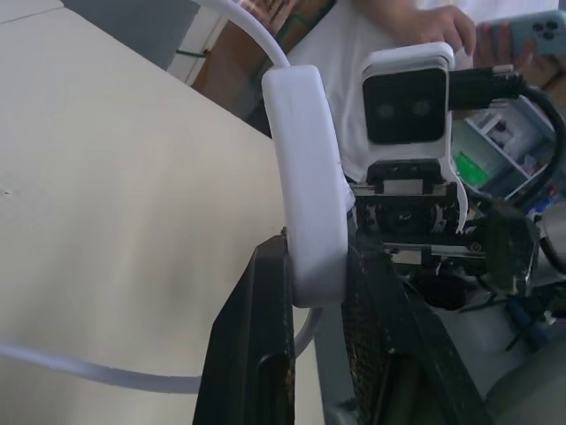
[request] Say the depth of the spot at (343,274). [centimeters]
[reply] 8
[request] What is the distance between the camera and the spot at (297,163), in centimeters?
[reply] 8
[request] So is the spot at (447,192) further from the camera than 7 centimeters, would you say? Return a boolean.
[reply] True
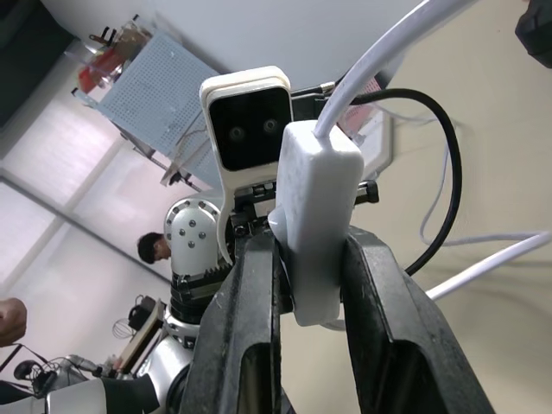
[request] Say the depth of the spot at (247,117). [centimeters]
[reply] 17
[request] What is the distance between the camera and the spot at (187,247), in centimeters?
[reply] 27
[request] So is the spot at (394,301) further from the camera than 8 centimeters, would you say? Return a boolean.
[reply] False
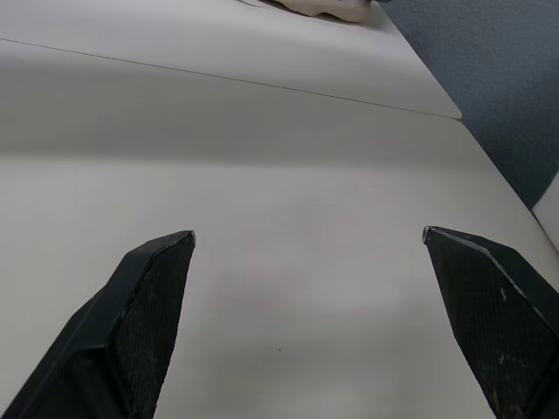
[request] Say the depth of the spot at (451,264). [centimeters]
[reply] 9
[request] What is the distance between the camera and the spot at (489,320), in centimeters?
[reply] 7
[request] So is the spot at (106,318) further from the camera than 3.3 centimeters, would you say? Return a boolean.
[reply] True
